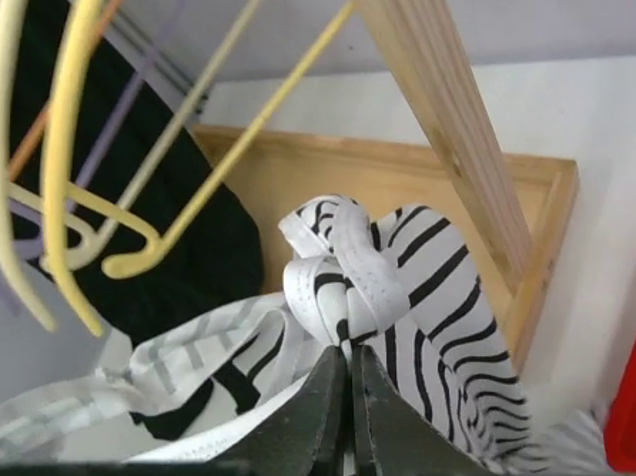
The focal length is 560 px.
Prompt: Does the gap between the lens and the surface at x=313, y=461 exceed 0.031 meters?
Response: yes

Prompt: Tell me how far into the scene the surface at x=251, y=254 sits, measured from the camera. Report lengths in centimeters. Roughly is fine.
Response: ~69 centimeters

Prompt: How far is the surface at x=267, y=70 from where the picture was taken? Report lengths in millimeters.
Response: ~914 millimeters

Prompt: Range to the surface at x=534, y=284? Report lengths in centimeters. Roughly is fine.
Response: ~51 centimeters

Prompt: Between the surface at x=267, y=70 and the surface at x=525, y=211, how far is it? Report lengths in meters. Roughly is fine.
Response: ~0.50 meters

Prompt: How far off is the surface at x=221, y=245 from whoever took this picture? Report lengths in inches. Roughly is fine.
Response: ~28 inches

